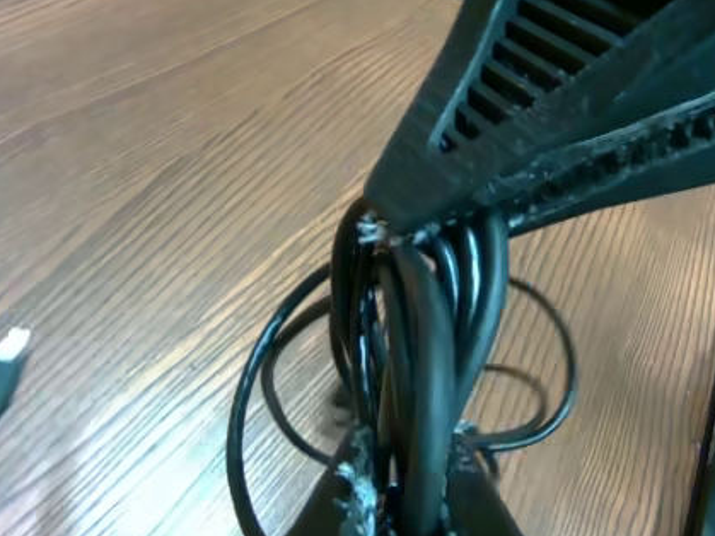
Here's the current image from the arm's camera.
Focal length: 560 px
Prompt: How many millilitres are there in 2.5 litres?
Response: There are 2,500 millilitres in 2.5 litres.

Prompt: From the camera's point of view, which is nearer: the surface at x=292, y=470 or the surface at x=430, y=9? Reply in plain English.
Response: Closer: the surface at x=292, y=470

Prompt: Which object has the greater depth, the spot at x=11, y=350 or the surface at x=635, y=127? Reply in plain English.
Response: The spot at x=11, y=350.

Prompt: If you measured from the camera, would the surface at x=214, y=273 or the surface at x=575, y=267 be closer? Reply in plain English.
Response: The surface at x=214, y=273, by the look of it.

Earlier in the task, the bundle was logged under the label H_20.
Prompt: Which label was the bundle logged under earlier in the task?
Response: The bundle was logged under the label H_20.

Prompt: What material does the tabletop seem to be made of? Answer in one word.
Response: Wood.

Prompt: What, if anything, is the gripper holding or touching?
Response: The gripper is touching a bundle of looped black cables.

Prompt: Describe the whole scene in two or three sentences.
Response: A dark gripper with slotted fingers reaches in over a brown surface with a streaky wood grain. Looped black cables are bunched at its tip, with thinner loops spreading out to both sides. Part of a dark object with a pale end shows at the left edge.

Prompt: How far from the camera would you say the surface at x=668, y=524 is? (in m) Roughly is fine. Reply in plain English.
Response: 0.37 m from the camera.

